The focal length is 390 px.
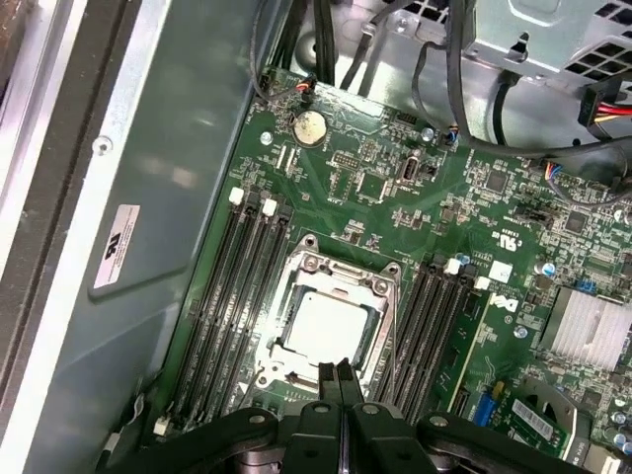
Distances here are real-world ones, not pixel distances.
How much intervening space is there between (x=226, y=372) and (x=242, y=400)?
2.1 centimetres

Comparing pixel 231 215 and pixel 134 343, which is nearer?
pixel 134 343

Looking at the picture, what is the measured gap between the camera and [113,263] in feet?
0.449

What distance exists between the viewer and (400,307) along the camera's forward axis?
25.0cm

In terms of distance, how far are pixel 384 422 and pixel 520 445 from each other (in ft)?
0.110

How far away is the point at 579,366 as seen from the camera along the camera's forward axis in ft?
0.833

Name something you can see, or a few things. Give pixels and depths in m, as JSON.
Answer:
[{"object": "cpu cover", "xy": [340, 269], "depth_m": 0.242}]

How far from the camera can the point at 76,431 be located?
15.6 cm

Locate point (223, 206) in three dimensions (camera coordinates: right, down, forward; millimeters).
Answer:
(-56, -23, 245)

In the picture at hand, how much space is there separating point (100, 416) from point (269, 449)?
12.0 cm

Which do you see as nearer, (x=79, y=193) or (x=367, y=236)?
(x=79, y=193)

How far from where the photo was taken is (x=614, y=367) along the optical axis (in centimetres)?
25.4

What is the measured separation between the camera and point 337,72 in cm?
25.8

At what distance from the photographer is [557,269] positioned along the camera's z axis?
251 millimetres

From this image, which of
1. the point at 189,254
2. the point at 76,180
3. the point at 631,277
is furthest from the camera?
the point at 631,277

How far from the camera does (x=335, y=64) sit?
25.8 centimetres

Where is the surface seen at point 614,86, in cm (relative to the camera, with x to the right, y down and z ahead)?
(16.0, -8.4, 20.6)
